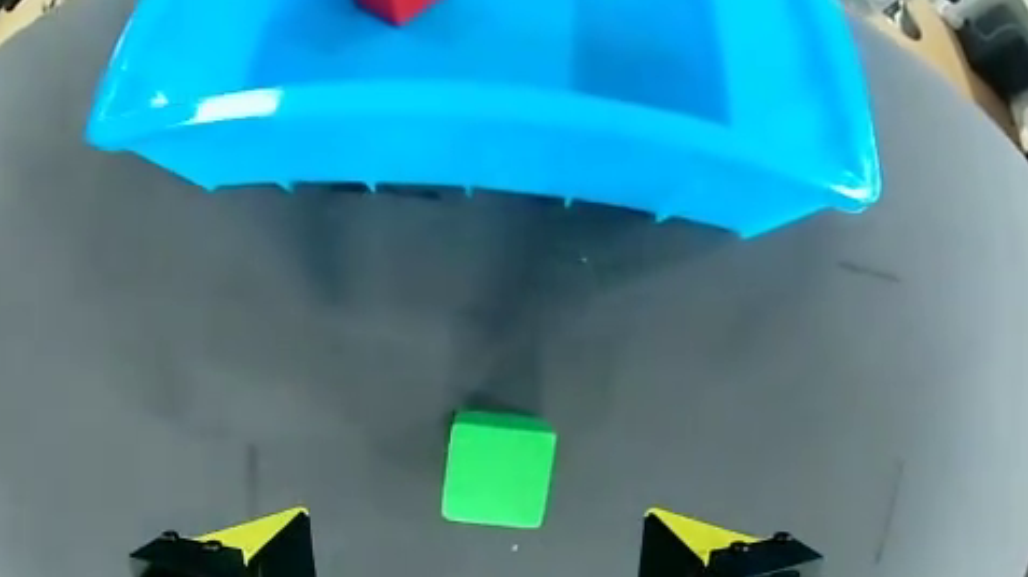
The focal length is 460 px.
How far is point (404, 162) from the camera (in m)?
0.127
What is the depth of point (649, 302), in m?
0.153
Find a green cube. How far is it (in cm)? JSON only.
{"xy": [498, 472], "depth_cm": 12.6}
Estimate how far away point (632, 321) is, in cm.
15.3
